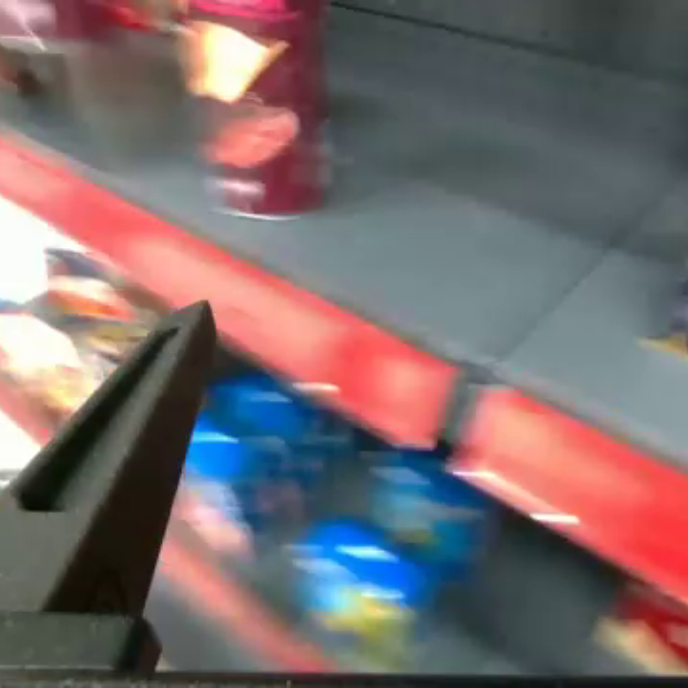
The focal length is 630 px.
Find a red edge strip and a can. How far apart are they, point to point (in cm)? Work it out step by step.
Red edge strip: pixel (387, 383), depth: about 30.4 cm
Can: pixel (255, 73), depth: about 31.2 cm
Difference in the image plane: about 16.8 cm
Depth difference = 31.2 - 30.4 = 0.8 cm
Straight-line distance = sqrt(difference in the image plane^2 + depth difference^2) = sqrt(16.8^2 + 0.8^2) = 16.8 cm
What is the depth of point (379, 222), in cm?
37.4
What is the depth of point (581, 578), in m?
0.648
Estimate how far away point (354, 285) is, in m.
0.321
